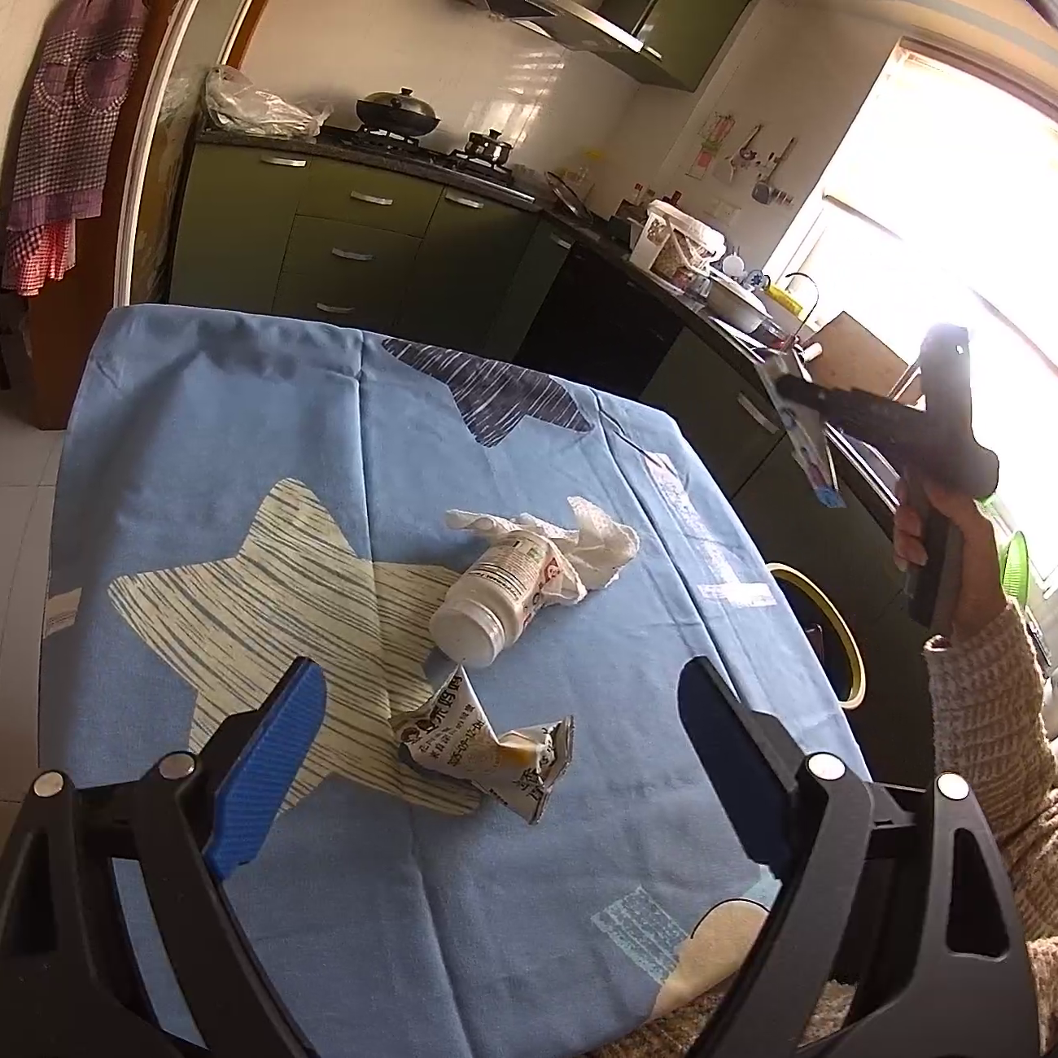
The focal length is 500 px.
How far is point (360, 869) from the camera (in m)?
0.18
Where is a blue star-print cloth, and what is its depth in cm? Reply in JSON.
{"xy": [407, 931], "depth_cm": 16.2}
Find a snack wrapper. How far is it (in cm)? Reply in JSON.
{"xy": [448, 736], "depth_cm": 20.7}
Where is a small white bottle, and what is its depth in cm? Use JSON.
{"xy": [488, 608], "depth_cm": 25.7}
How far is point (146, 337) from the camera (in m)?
0.33
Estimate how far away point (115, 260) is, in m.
0.74
